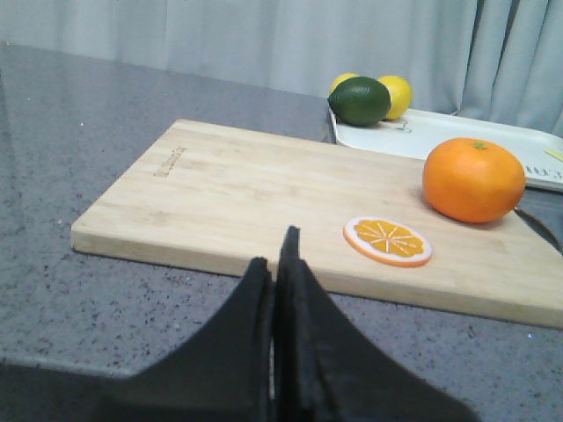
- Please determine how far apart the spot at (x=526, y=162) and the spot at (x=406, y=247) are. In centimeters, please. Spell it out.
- Forty centimetres.
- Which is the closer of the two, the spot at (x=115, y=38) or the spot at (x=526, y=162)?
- The spot at (x=526, y=162).
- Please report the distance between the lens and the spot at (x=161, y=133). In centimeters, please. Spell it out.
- Forty-seven centimetres.
